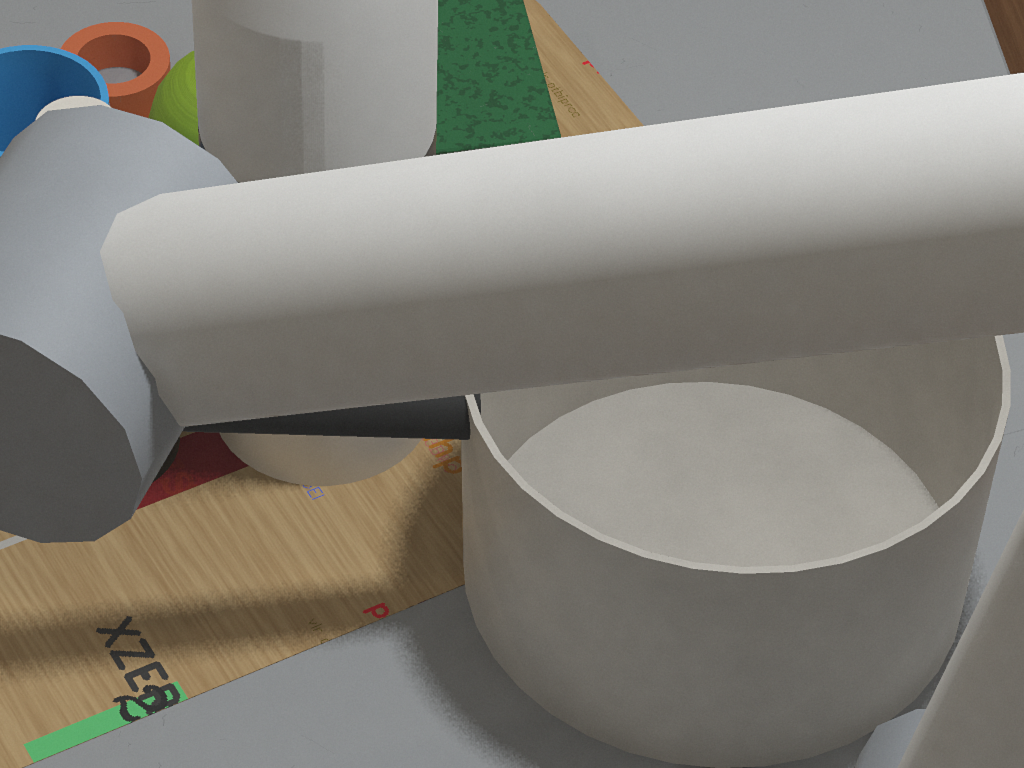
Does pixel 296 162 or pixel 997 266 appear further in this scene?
pixel 296 162

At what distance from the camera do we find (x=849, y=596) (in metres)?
1.211

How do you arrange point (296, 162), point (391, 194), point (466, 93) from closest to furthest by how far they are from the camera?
point (391, 194) → point (296, 162) → point (466, 93)

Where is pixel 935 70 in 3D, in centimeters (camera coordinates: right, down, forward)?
(18.9, -14.0, 154.3)

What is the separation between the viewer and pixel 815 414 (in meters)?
1.392

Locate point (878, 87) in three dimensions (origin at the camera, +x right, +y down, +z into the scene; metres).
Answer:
(0.162, -0.131, 1.534)

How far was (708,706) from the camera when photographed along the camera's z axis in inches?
49.12

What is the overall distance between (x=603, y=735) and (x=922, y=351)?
19.6 cm

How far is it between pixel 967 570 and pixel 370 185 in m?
0.437

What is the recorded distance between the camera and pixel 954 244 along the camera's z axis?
33.25 inches

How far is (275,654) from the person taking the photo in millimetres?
1306

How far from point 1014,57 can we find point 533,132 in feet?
5.144

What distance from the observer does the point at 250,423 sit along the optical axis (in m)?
1.225

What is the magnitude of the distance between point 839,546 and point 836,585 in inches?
5.64

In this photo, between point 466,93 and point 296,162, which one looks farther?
point 466,93

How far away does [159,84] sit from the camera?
1.447 metres

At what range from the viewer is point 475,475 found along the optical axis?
4.112 feet

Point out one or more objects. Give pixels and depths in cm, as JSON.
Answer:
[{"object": "pot", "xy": [720, 502], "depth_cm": 135.9}]
